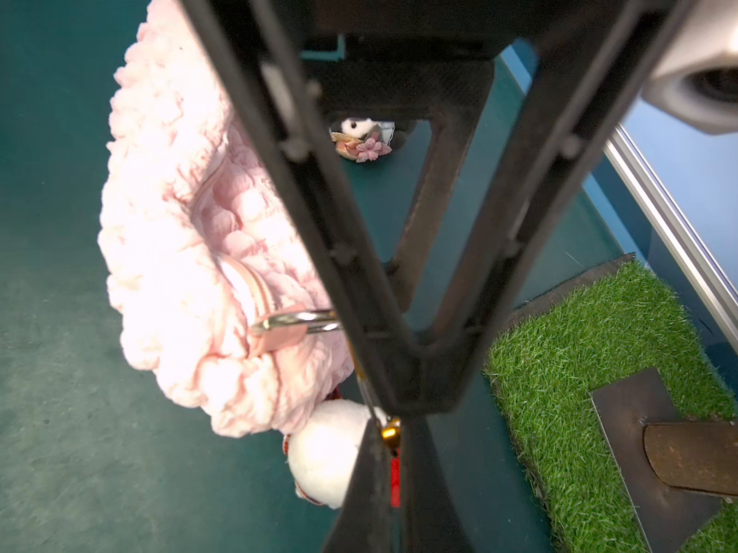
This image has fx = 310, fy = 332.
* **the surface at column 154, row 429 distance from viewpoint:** 8.4 inches.
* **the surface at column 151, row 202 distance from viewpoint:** 4.5 inches.
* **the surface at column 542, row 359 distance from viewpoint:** 13.1 inches.
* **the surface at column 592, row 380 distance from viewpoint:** 13.6 inches.
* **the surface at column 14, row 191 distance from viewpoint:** 9.2 inches.
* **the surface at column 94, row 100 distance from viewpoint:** 10.9 inches.
